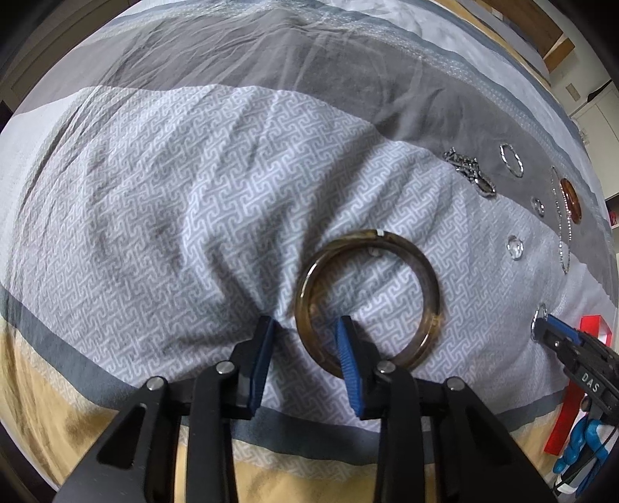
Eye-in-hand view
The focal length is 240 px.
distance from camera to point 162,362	9 cm
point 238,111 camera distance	12 cm
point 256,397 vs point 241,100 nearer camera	point 256,397
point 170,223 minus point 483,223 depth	-3 cm
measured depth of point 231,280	10 cm
